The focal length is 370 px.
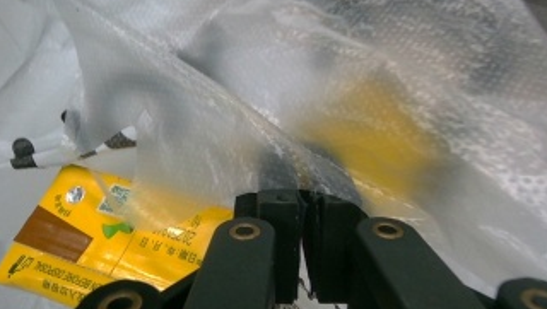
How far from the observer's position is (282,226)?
77 millimetres

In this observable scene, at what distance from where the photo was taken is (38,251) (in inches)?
4.03

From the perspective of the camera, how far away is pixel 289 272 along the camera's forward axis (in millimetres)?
77

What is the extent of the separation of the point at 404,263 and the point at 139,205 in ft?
0.221

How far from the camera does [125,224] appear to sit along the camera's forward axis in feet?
0.343

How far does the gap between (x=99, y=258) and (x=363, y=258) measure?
7.1 centimetres

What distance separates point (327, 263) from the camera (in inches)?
3.10

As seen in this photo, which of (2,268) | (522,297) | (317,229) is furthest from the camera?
(2,268)

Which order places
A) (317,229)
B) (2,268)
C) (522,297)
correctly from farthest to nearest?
(2,268) → (317,229) → (522,297)

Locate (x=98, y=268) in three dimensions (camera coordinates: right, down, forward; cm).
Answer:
(-4.3, 2.8, 9.0)

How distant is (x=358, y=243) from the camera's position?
71mm

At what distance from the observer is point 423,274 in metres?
0.061

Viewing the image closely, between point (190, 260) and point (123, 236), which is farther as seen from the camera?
point (123, 236)

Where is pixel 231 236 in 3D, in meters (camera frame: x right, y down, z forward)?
(-0.008, 0.015, 0.069)

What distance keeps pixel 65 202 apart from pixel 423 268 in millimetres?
100

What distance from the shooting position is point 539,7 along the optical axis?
1.332 m

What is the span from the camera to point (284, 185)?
9.3 cm

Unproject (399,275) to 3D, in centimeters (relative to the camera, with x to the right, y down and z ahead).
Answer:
(2.1, 2.0, 6.1)

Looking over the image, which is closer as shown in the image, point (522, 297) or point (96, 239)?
point (522, 297)

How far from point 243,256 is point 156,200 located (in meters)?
0.037

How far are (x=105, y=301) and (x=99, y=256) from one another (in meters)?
0.050

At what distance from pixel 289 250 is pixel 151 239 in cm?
4.3

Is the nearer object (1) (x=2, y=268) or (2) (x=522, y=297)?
(2) (x=522, y=297)
